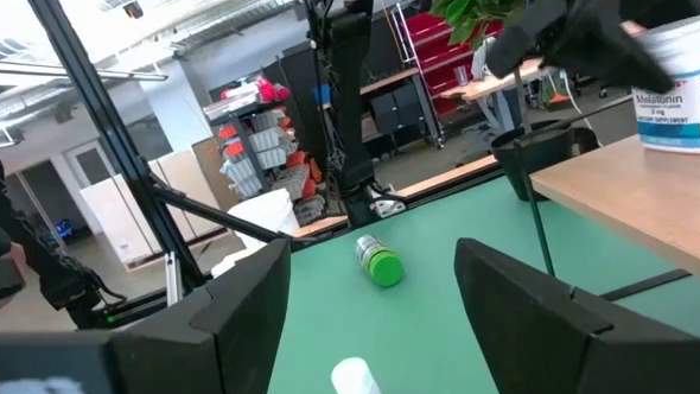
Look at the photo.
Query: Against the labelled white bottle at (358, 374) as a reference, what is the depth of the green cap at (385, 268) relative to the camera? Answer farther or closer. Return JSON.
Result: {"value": "farther"}
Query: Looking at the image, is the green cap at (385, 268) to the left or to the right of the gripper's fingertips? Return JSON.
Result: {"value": "right"}
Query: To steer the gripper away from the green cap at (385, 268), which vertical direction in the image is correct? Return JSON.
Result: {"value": "up"}
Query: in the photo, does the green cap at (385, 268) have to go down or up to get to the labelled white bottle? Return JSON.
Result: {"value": "down"}
